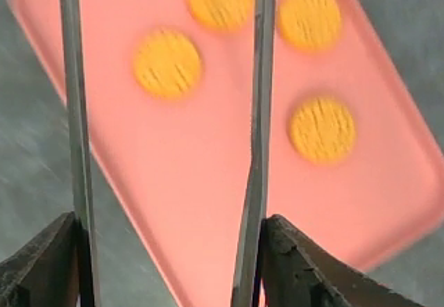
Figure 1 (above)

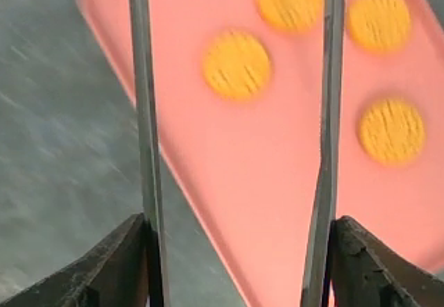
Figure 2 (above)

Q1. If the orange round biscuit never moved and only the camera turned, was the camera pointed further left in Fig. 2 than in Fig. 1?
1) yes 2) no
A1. 1

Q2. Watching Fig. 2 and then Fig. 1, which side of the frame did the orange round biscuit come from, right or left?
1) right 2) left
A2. 1

